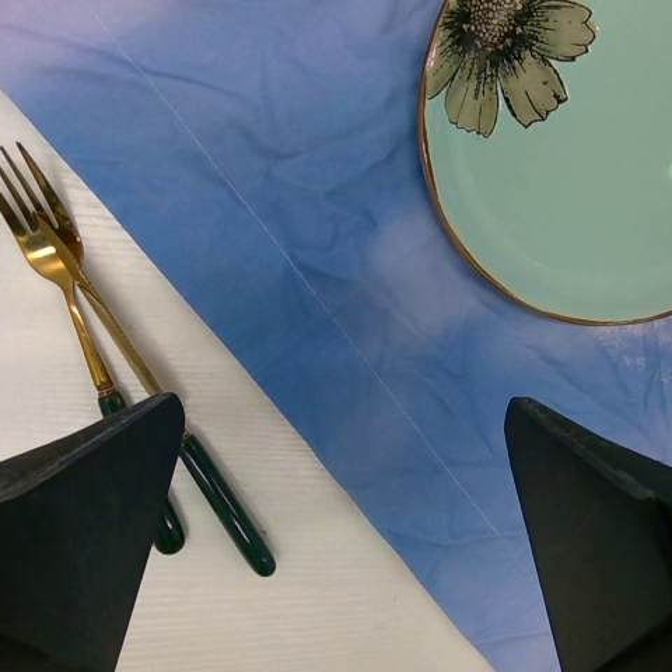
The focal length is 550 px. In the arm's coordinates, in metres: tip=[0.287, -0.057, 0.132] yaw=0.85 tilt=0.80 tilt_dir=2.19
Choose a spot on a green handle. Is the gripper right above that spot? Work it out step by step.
Green handle: pixel (168, 538)
Where the gripper would land: (298, 353)
Offset right in the image ≈ -0.062 m
Offset up in the image ≈ -0.087 m
Image right, in the arm's axes = (cos(yaw), sin(yaw)) = (cos(0.85), sin(0.85)) = (0.660, 0.751)
Image up, in the arm's axes = (-sin(yaw), cos(yaw)) = (-0.751, 0.660)
Move = offset right × image right + offset up × image up = -0.062 × (0.660, 0.751) + (-0.087) × (-0.751, 0.660) = (0.024, -0.104) m
Target = tip + move = (0.287, -0.057) + (0.024, -0.104) = (0.311, -0.161) m
Distance to move = √(0.024² + (-0.104)²) = 0.107 m
Lined up (within 0.02 m)? 0.107 ≥ 0.02, so no
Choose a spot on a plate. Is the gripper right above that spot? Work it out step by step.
Plate: pixel (588, 129)
Where the gripper would land: (298, 353)
Offset right in the image ≈ 0.142 m
Offset up in the image ≈ 0.111 m
Image right, in the arm's axes = (cos(yaw), sin(yaw)) = (cos(0.85), sin(0.85)) = (0.660, 0.751)
Image up, in the arm's axes = (-sin(yaw), cos(yaw)) = (-0.751, 0.660)
Move = offset right × image right + offset up × image up = 0.142 × (0.660, 0.751) + 0.111 × (-0.751, 0.660) = (0.010, 0.180) m
Target = tip + move = (0.287, -0.057) + (0.010, 0.180) = (0.297, 0.123) m
Distance to move = √(0.010² + 0.180²) = 0.180 m
Lined up (within 0.02 m)? 0.180 ≥ 0.02, so no
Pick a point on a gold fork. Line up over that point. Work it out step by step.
Gold fork: pixel (28, 227)
Where the gripper would land: (298, 353)
Offset right in the image ≈ -0.115 m
Offset up in the image ≈ 0.056 m
Image right, in the arm's axes = (cos(yaw), sin(yaw)) = (cos(0.85), sin(0.85)) = (0.660, 0.751)
Image up, in the arm's axes = (-sin(yaw), cos(yaw)) = (-0.751, 0.660)
Move = offset right × image right + offset up × image up = -0.115 × (0.660, 0.751) + 0.056 × (-0.751, 0.660) = (-0.118, -0.049) m
Target = tip + move = (0.287, -0.057) + (-0.118, -0.049) = (0.169, -0.106) m
Distance to move = √((-0.118)² + (-0.049)²) = 0.128 m
Lined up already (within 0.02 m)? 0.128 ≥ 0.02, so no
